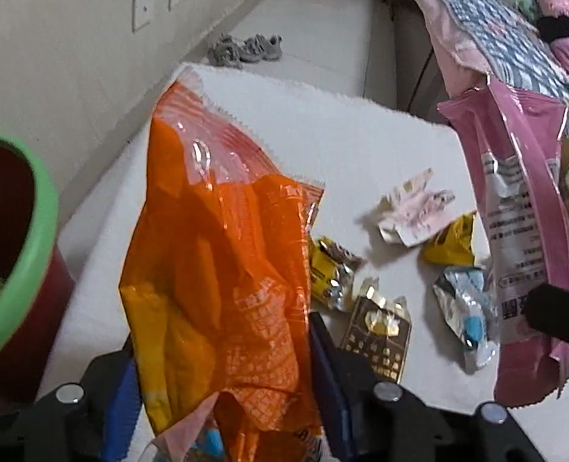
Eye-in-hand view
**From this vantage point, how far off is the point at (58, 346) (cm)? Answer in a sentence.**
The point at (58, 346) sits about 20.7 centimetres away.

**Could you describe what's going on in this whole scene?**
A white table holds several small shiny wrappers, with a large orange packet in front and a pink one on the right. Dark gripper parts show along the bottom edge, and part of a round green-rimmed object is on the left. Behind the table there is a pale floor with a pair of grey shoes near the wall, and patterned fabric in the top right corner.

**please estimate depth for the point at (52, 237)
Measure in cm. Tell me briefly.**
21.9 centimetres, roughly.

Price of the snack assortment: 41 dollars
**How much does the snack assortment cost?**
The snack assortment costs 41 dollars.

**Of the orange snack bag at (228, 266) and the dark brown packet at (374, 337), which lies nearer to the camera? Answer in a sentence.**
The orange snack bag sits closer.

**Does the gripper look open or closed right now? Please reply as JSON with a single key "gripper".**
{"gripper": "open"}

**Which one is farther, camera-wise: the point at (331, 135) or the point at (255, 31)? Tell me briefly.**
The point at (255, 31).

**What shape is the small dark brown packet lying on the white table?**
It is roughly rectangular, with crimped ends.

